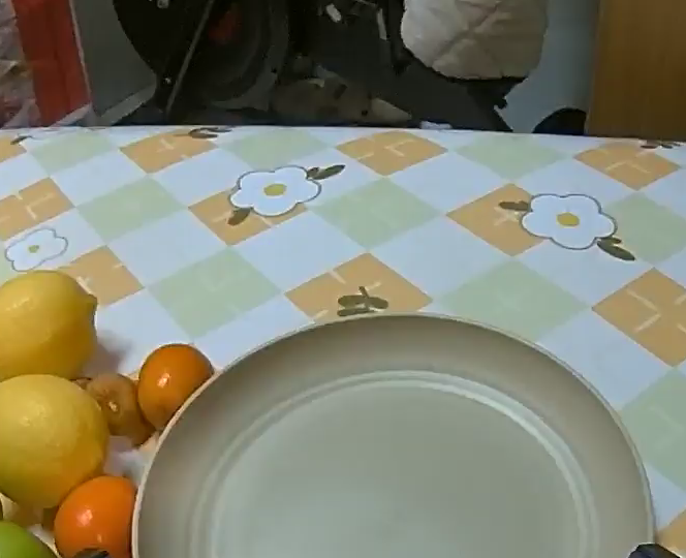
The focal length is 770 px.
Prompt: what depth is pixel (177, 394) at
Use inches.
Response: 12.8

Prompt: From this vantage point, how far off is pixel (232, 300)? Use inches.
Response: 16.1

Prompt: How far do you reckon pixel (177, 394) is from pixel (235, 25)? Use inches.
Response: 43.5

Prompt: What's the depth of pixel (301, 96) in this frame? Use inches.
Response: 57.1

